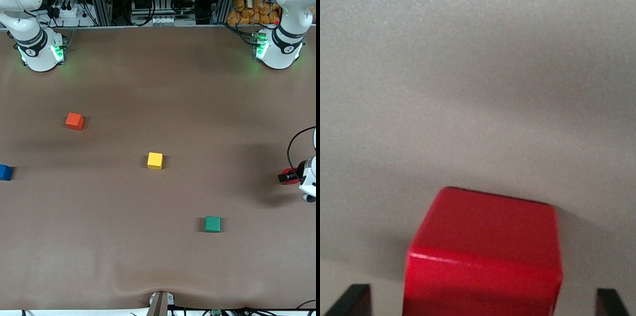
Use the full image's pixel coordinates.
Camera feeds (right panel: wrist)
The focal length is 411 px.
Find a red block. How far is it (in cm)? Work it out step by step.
Location: (482, 285)
Edge pixels: (404, 271), (557, 299)
Apparent size = sqrt((557 - 404)^2 + (299 - 271)^2) = 156 px
True size ≈ 4.8 cm
Distance from the camera = focal length * true size / apparent size = 411 * 4.8 / 156 = 12.6 cm
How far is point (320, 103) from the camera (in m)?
0.162
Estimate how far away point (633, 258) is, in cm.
17.5
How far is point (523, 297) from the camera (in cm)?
12.7
